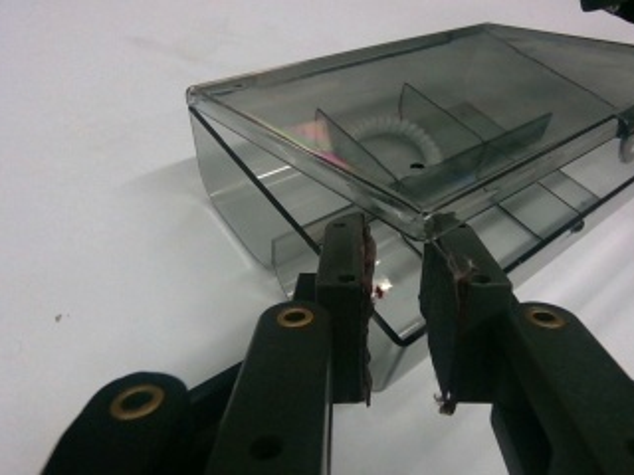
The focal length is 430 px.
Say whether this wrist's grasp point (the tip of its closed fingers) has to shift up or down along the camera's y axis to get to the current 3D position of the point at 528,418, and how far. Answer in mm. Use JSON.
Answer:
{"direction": "down", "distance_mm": 20}

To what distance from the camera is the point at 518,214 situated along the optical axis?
203 millimetres

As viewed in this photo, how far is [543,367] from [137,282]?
5.84 inches

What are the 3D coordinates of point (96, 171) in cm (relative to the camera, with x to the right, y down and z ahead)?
(-10.0, -3.0, 20.6)

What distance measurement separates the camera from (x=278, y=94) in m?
0.18

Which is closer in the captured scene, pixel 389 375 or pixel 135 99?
pixel 389 375

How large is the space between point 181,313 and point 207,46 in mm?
203

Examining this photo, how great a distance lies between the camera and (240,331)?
6.20 inches

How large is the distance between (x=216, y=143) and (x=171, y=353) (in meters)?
0.07

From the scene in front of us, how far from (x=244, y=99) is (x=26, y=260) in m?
0.10

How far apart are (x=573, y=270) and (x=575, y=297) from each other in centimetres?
1.6

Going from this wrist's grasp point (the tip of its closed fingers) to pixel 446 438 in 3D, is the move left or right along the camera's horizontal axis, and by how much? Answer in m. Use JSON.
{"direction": "right", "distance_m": 0.023}

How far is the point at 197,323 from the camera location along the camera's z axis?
15.9 centimetres

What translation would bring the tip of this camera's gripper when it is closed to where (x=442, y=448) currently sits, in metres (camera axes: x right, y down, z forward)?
(0.021, 0.061, 0.023)

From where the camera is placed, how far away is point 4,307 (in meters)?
0.16

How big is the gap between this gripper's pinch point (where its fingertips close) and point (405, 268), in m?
0.07

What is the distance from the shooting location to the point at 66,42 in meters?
0.28

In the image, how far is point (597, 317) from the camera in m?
0.17

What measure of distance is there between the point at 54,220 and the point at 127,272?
4.2 centimetres

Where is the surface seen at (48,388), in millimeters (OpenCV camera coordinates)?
(-83, 47, 141)

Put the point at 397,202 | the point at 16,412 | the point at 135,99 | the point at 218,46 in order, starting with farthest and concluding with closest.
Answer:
the point at 218,46
the point at 135,99
the point at 16,412
the point at 397,202

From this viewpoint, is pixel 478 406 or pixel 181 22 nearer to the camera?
pixel 478 406

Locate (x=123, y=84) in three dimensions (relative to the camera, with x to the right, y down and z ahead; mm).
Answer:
(-109, -87, 254)

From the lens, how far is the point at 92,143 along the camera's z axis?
0.716ft

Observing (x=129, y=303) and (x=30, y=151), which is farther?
(x=30, y=151)

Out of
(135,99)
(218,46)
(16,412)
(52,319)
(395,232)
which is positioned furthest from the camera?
(218,46)

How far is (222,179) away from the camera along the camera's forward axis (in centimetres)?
16.8
